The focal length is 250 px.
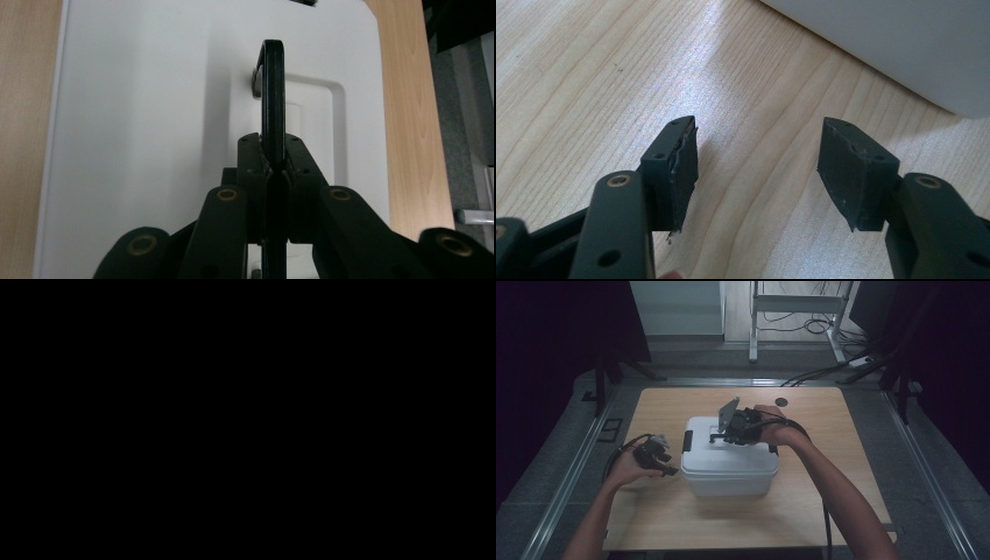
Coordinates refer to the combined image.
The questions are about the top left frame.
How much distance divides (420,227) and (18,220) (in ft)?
1.533

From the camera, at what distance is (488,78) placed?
1.542 meters

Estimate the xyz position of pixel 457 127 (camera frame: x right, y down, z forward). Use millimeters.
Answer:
(1180, -71, 1400)

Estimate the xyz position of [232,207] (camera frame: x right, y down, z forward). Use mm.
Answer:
(-4, 18, 68)

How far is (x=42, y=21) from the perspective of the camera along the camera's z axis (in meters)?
0.246

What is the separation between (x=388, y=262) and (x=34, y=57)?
315mm

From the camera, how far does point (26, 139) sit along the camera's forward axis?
22.6 cm

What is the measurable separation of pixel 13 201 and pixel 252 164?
243 mm

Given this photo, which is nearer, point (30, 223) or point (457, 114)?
point (30, 223)

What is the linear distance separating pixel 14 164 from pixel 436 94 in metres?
1.750

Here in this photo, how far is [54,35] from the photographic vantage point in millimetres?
248

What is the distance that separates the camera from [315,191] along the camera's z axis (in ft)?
0.261

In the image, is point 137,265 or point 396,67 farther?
point 396,67

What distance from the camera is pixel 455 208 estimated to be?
50.63 inches

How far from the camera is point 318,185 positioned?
0.261 ft

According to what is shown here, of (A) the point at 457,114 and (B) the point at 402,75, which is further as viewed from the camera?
(A) the point at 457,114

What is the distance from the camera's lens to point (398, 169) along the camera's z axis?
14.26 inches

